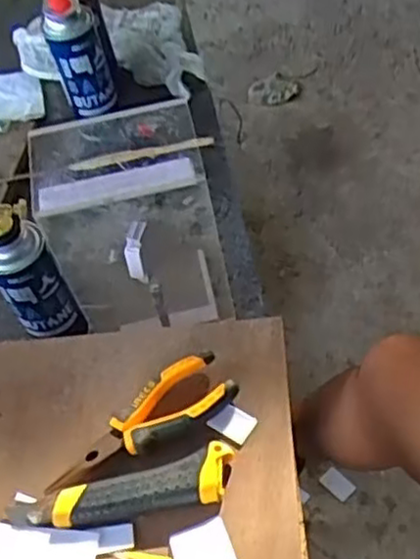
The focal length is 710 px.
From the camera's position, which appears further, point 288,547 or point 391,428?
point 391,428

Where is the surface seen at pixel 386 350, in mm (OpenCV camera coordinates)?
(164, 66, 646)

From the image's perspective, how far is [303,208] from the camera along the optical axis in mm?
1636

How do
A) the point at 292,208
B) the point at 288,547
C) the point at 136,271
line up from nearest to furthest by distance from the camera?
the point at 288,547, the point at 136,271, the point at 292,208

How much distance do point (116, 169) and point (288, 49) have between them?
4.456 ft

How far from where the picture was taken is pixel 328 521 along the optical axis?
121.9 centimetres

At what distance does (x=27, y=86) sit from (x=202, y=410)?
723 millimetres

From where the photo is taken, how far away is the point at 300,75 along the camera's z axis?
1881 mm

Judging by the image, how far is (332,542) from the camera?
1.196 metres

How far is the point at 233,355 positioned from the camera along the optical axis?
57.4cm

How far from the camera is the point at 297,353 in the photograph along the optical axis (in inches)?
54.96

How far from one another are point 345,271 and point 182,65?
0.667 m

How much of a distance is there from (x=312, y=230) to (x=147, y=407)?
3.684 feet

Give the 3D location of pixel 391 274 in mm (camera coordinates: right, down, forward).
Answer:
(393, -11, 1528)

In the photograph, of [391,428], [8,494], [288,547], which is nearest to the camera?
[288,547]

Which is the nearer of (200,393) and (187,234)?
(200,393)

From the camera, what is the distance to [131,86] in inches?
42.25

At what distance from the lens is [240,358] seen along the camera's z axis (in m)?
0.572

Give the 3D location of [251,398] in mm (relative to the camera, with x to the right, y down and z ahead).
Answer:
(32, 94, 551)

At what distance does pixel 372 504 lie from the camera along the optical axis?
1.224 m

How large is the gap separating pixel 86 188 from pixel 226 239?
27.7 centimetres

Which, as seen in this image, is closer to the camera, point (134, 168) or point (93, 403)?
point (93, 403)

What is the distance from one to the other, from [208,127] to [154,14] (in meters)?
0.178
